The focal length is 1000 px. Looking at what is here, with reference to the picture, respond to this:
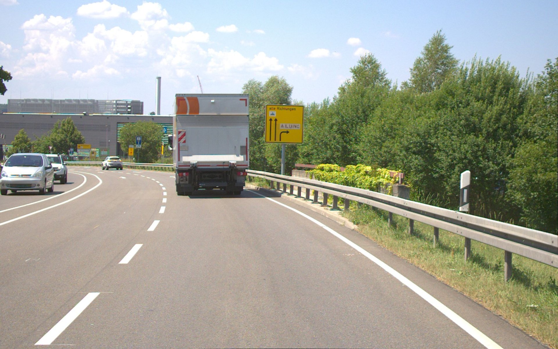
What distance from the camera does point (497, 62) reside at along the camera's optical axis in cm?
4705

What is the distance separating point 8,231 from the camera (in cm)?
1866

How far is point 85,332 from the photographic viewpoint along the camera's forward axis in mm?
8426

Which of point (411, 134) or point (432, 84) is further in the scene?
point (432, 84)

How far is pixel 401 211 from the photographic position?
18.5 m

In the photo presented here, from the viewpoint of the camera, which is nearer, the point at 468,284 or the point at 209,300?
the point at 209,300

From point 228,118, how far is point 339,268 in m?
21.2

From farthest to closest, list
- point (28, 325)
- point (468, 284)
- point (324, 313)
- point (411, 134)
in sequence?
point (411, 134) → point (468, 284) → point (324, 313) → point (28, 325)

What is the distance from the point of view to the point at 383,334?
27.5 feet

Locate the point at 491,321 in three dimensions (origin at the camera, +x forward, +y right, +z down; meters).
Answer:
(9.16, 1.97, 1.37)

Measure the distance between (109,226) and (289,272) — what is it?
27.6ft

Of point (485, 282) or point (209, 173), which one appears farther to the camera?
point (209, 173)

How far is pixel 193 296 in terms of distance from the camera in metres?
10.5

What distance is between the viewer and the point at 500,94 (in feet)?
152

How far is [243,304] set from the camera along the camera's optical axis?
10094mm

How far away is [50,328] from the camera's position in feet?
28.5

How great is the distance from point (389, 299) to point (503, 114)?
119 feet

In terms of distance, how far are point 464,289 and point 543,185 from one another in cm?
2828

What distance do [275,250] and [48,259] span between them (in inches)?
140

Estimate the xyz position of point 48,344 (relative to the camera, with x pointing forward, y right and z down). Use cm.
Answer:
(795, -182, 138)

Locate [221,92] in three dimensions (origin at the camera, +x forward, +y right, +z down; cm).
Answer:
(3388, -189, -264)

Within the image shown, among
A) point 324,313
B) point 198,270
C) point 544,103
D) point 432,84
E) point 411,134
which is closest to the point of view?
point 324,313

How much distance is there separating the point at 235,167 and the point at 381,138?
2593 centimetres
